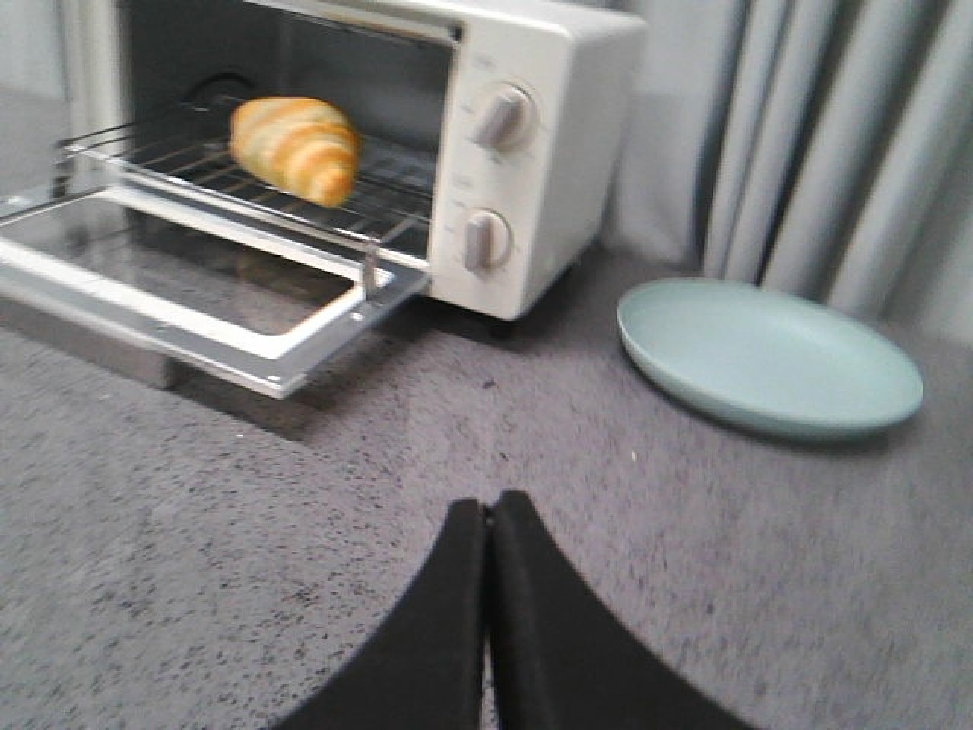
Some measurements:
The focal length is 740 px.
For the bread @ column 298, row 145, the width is 0.094 m.
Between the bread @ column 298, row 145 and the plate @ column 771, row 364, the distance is 0.354 m.
